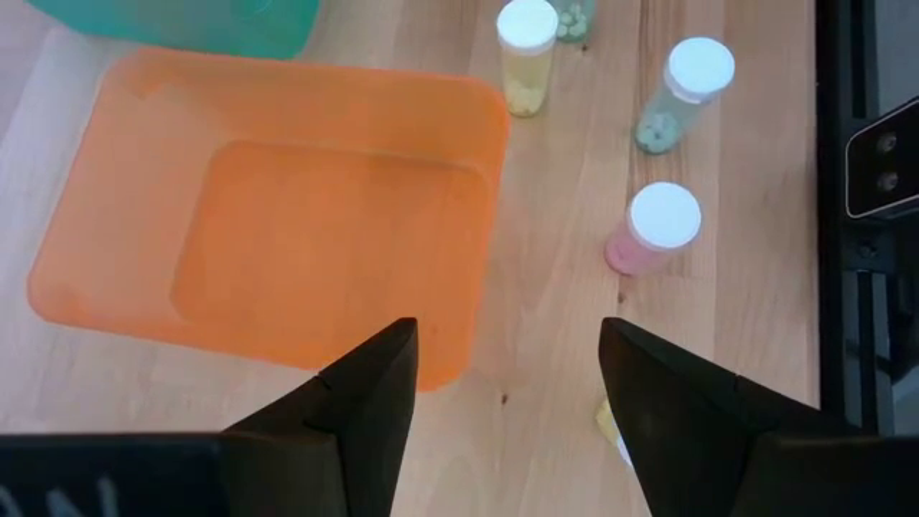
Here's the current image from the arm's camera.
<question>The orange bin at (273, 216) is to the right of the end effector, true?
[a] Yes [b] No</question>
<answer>[b]</answer>
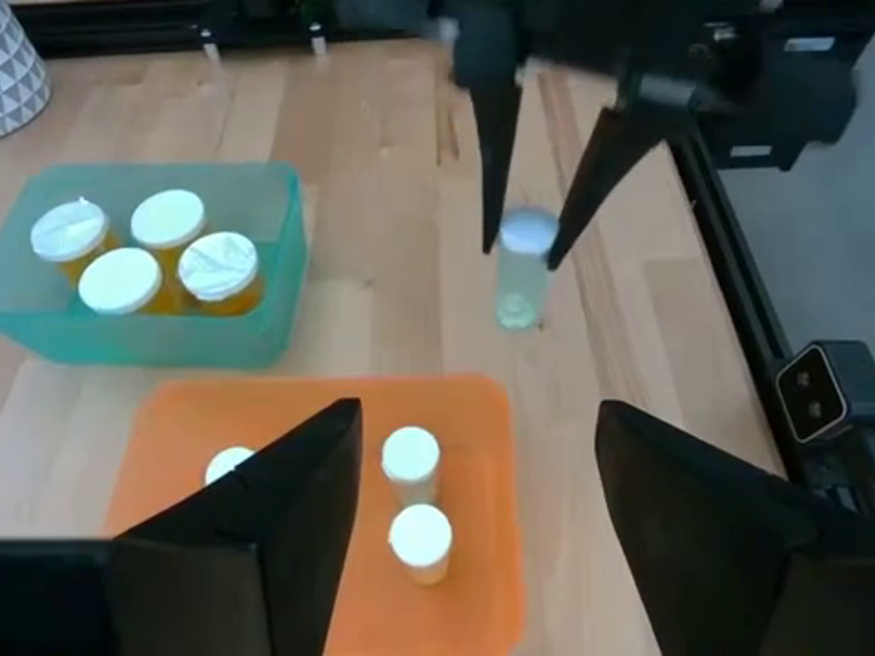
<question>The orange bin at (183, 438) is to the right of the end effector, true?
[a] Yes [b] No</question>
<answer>[b]</answer>
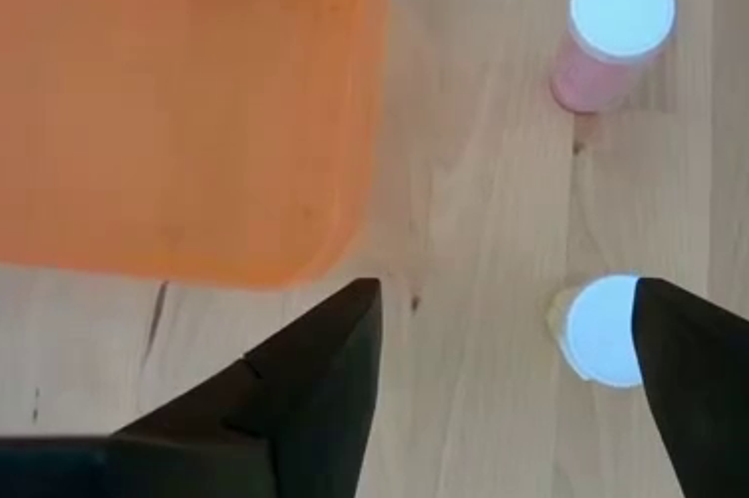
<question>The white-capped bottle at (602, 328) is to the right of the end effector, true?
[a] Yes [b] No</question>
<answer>[a]</answer>
